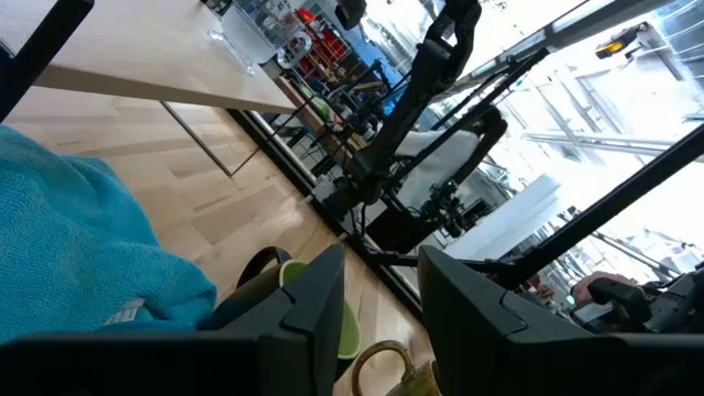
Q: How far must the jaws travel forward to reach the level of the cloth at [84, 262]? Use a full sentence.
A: The gripper's remaining advance to be level with the cloth at [84, 262] is 3.7 inches.
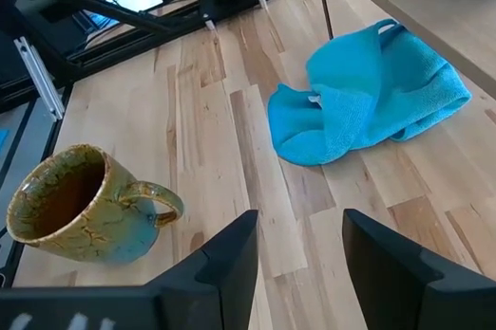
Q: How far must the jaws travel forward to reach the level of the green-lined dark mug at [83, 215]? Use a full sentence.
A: The gripper's remaining advance to be level with the green-lined dark mug at [83, 215] is 4.9 inches.
